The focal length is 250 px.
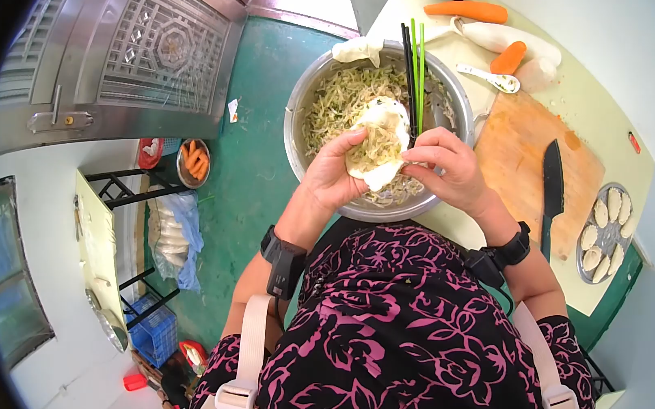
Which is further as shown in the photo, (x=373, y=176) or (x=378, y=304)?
(x=373, y=176)

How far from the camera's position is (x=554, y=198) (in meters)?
0.387

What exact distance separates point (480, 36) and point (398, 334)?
537mm

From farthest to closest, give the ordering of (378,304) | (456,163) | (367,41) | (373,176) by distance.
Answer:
(367,41) → (373,176) → (456,163) → (378,304)

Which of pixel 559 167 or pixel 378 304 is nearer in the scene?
pixel 378 304

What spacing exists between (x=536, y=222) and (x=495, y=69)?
0.353 meters

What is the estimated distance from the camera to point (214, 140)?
136.2 cm

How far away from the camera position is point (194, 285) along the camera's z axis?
1.646 metres

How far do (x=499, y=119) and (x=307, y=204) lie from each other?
0.420 meters

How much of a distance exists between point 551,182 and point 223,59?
1548mm

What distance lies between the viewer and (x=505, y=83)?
0.376 metres

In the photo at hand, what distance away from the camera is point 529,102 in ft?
1.226

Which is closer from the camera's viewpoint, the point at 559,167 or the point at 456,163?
the point at 456,163

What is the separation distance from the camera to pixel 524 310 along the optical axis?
20.6 cm

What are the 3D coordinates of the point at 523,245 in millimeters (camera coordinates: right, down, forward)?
(249, 53, 244)

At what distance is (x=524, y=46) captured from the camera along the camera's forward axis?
0.272m

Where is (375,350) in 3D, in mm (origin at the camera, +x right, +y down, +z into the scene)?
(34, 112, 164)

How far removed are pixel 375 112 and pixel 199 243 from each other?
157.1 cm

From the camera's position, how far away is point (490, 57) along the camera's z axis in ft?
1.294

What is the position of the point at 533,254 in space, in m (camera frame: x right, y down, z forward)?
(0.263, 0.065, 0.237)

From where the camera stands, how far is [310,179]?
29.4cm

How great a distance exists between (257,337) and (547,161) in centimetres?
61.0

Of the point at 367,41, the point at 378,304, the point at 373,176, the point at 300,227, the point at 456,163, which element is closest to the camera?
the point at 378,304
